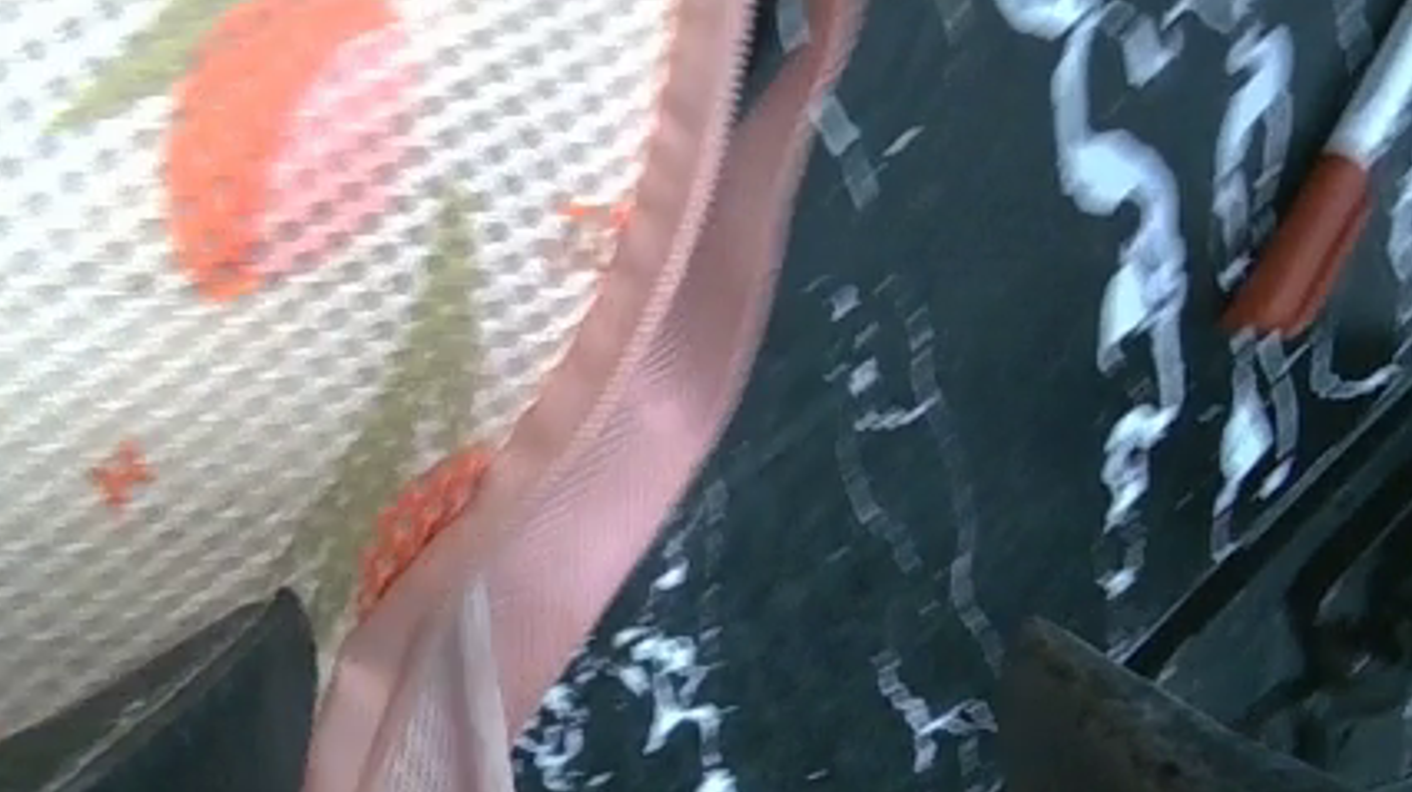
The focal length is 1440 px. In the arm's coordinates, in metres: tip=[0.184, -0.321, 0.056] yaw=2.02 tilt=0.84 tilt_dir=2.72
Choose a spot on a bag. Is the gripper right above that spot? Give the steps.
Bag: at (41, 187)
Going straight down, the gripper lands at: (507, 568)
Gap right in the image ~ -0.048 m
Gap up in the image ~ 0.051 m
Image right, in the arm's axes = (cos(yaw), sin(yaw)) = (cos(2.02), sin(2.02)) = (-0.434, 0.901)
Image up, in the arm's axes = (-sin(yaw), cos(yaw)) = (-0.901, -0.434)
Move = gap right * image right + gap up * image up = -0.048 * (-0.434, 0.901) + 0.051 * (-0.901, -0.434) = (-0.025, -0.065) m
New position = tip + move = (0.184, -0.321) + (-0.025, -0.065) = (0.159, -0.386) m
Distance to move = sqrt((-0.025)**2 + (-0.065)**2) = 0.070 m
Lined up (within 0.02 m)? 0.070 >= 0.02, so no
